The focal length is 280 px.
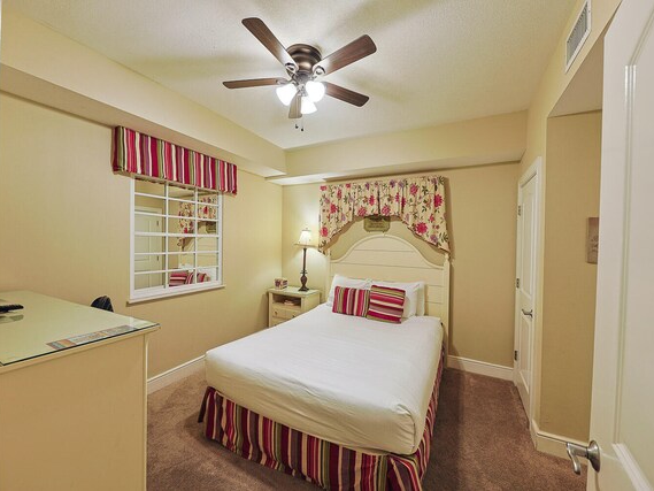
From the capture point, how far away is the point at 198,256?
10.4 feet

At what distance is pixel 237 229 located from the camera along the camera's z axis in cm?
347

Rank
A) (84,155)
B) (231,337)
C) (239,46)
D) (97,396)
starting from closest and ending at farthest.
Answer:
(97,396)
(239,46)
(84,155)
(231,337)

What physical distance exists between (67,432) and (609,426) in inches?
62.5

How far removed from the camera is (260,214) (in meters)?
3.83

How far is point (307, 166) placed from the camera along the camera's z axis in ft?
11.7

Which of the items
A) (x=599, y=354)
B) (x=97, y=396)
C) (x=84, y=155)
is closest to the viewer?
(x=599, y=354)

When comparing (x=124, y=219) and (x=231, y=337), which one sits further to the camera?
(x=231, y=337)

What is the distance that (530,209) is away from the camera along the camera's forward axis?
227 centimetres

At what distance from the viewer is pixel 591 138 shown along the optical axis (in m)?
1.74

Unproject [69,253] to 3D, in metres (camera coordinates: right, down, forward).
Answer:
(-1.87, 0.06, 2.03)

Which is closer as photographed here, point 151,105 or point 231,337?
point 151,105

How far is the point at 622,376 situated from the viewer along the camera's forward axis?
1.94 ft

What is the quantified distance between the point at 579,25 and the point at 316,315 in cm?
275

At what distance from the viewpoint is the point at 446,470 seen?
1.68 meters

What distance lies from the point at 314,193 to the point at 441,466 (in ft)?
10.6

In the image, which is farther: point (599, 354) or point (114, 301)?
point (114, 301)

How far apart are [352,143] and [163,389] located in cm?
318

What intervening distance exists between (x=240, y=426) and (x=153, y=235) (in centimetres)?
184

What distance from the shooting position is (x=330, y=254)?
380 cm

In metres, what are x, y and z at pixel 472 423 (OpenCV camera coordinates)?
(1.11, 1.36, 2.12)

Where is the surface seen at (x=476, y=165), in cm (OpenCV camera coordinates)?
(159, -86, 297)

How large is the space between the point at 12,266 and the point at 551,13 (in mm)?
3465
